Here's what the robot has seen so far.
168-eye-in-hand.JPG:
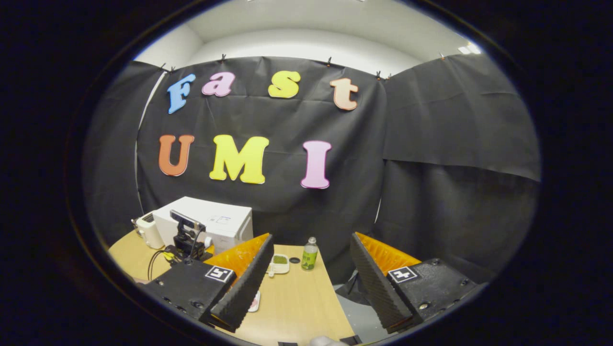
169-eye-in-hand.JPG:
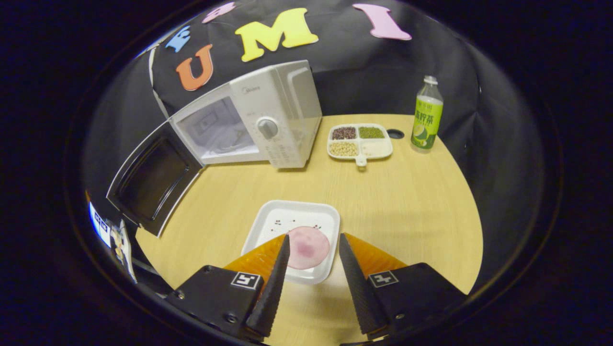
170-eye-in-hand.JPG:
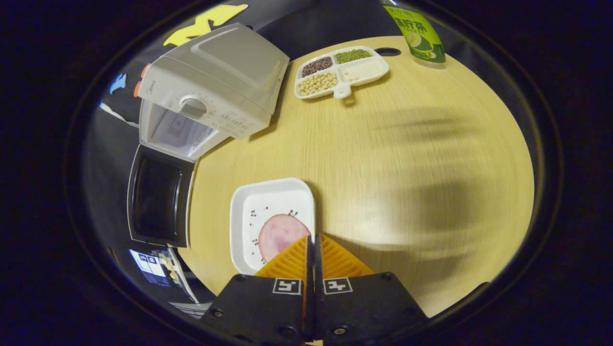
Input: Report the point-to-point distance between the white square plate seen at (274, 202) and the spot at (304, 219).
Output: roughly 5.2 cm
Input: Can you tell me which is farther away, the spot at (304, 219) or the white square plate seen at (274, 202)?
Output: That's the white square plate seen at (274, 202).
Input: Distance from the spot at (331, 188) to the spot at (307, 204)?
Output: Estimated: 3.3 cm.
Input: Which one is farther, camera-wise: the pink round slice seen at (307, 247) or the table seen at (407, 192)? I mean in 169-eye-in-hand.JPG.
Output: That's the table.
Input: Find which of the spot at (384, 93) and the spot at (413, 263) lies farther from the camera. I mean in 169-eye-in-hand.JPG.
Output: The spot at (384, 93) is further.
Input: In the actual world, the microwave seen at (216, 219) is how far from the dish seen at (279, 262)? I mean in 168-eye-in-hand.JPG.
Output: approx 36.6 cm
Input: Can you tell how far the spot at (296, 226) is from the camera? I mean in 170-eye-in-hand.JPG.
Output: Looks like 15.7 cm.
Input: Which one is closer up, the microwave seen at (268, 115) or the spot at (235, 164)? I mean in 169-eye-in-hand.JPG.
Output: The closer one is the microwave seen at (268, 115).
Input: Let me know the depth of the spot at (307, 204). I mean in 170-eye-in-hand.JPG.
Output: Approximately 16.2 cm.
